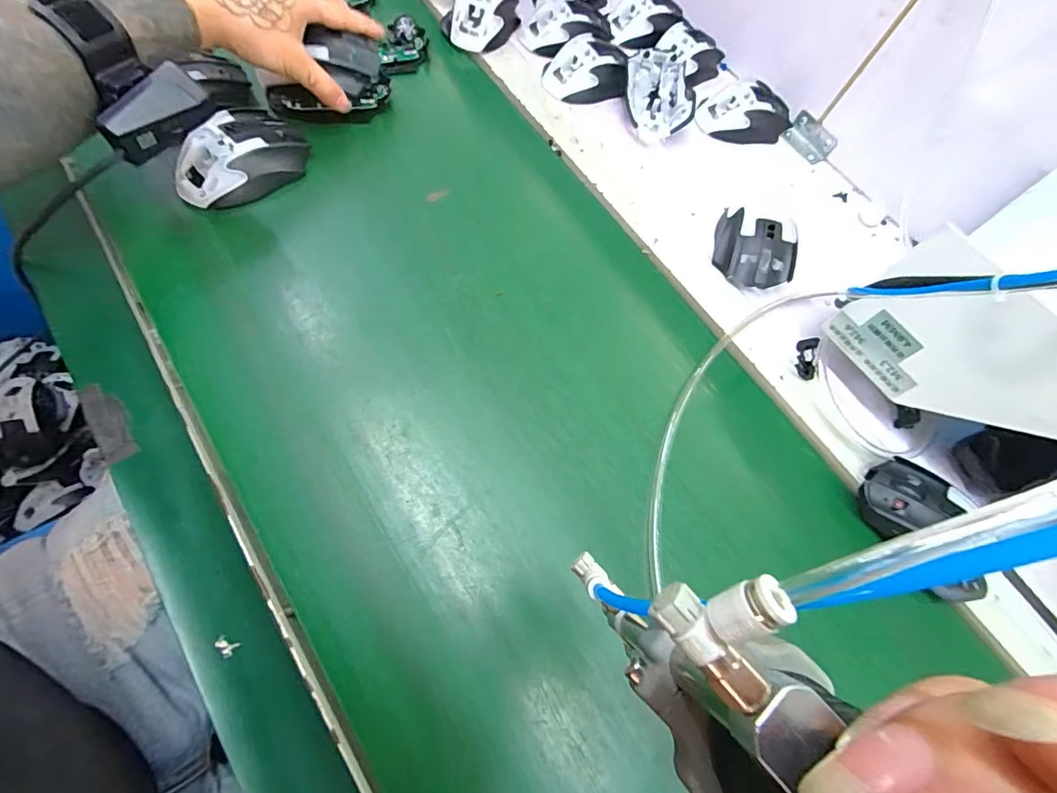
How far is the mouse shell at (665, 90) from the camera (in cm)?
52.5
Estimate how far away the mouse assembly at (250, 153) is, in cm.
41.0
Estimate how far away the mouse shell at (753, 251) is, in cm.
45.1
